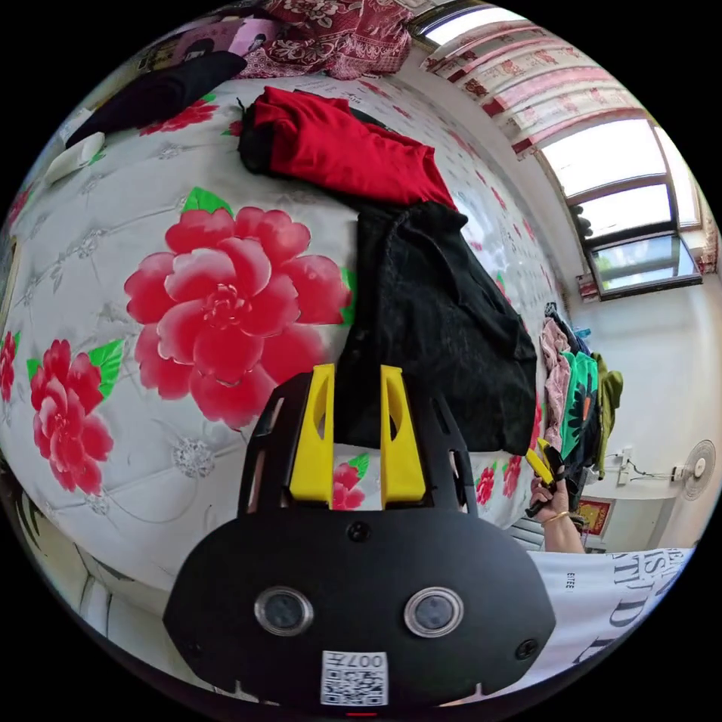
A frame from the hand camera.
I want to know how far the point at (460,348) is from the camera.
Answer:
The depth is 11.6 in.
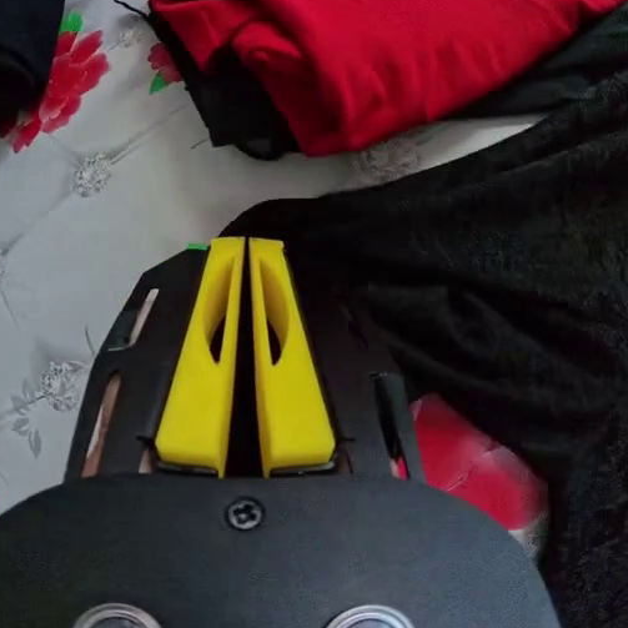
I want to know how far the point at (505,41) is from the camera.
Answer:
The depth is 5.7 in.
